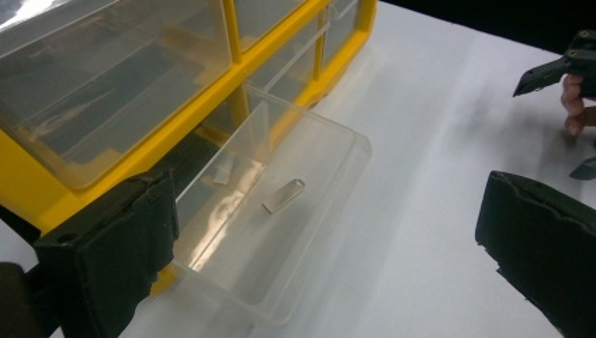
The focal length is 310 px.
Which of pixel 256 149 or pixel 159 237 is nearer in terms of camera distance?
pixel 159 237

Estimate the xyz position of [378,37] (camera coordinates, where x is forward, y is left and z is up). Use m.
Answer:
(0.431, -0.114, 0.187)

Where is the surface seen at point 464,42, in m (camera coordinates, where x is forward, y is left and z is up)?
(0.430, -0.236, 0.179)

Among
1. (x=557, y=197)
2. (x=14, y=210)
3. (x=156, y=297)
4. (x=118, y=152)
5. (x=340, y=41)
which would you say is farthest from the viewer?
(x=340, y=41)

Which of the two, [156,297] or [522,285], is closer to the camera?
[522,285]

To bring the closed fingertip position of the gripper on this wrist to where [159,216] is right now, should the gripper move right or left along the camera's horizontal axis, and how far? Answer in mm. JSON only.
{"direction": "left", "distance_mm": 44}

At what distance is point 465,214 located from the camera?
0.900 ft

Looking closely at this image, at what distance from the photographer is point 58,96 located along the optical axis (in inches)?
4.37

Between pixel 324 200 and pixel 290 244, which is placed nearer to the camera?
pixel 324 200

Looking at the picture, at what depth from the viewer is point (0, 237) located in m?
0.24

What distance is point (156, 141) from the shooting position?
0.16m

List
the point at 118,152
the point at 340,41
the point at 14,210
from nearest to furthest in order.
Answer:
1. the point at 14,210
2. the point at 118,152
3. the point at 340,41

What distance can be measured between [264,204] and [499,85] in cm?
33.9

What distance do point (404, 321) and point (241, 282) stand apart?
0.12 metres

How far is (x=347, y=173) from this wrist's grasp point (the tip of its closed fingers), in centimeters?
6.0

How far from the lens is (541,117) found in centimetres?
34.8

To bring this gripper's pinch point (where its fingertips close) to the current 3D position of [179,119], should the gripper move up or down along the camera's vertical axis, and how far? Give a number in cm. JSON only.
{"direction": "up", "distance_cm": 3.5}

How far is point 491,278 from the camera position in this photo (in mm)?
242

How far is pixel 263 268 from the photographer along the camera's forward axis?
240 mm

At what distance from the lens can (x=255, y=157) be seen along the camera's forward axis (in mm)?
250

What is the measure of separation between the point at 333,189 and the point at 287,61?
0.408 ft

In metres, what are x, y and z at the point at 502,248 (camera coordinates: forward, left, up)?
(0.079, -0.053, -0.021)

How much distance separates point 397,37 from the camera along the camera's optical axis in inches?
17.01

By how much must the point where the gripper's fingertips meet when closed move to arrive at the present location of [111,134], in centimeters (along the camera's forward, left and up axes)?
(2.3, 9.4, 2.3)

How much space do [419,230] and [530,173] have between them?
141 mm

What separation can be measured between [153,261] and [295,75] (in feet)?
0.79
